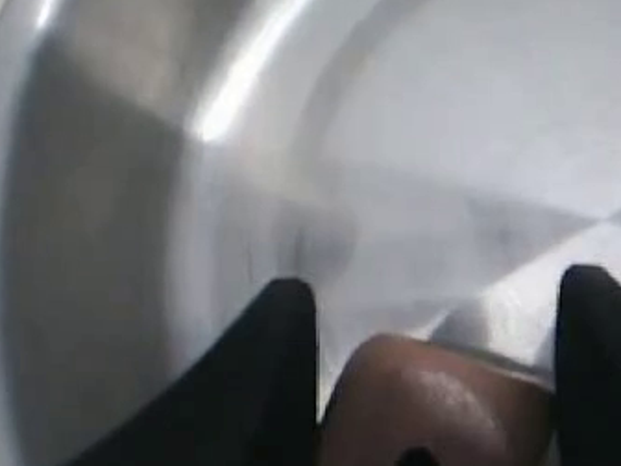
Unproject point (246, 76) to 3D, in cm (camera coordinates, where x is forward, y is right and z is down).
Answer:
(17.5, -1.2, -3.0)

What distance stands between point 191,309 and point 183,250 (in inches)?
0.42

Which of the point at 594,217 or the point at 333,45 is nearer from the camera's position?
the point at 594,217

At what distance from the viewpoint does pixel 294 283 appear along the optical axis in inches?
4.63

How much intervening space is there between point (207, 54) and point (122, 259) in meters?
0.042

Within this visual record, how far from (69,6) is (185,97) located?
0.029 metres

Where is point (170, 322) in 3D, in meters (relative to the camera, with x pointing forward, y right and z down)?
(0.165, -0.024, 0.015)

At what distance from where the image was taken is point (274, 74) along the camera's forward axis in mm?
176

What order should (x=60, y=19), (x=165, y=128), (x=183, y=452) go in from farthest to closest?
(x=165, y=128) → (x=60, y=19) → (x=183, y=452)

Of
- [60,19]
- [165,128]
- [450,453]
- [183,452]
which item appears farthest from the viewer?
[165,128]

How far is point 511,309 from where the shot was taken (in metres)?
0.157

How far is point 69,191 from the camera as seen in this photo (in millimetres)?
148

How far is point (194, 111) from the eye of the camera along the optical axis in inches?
6.75

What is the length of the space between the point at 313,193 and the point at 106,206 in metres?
0.038

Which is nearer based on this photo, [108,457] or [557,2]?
[108,457]

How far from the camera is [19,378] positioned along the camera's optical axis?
0.136 metres

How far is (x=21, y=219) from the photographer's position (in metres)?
0.142

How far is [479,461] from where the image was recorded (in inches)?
4.35

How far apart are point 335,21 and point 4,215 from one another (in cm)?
7.2

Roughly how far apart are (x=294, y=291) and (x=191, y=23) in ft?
0.238

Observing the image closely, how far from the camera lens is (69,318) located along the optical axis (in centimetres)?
14.6

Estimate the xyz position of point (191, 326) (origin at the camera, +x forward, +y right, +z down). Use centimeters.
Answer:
(16.7, -2.1, 1.6)

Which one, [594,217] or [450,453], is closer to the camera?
[450,453]
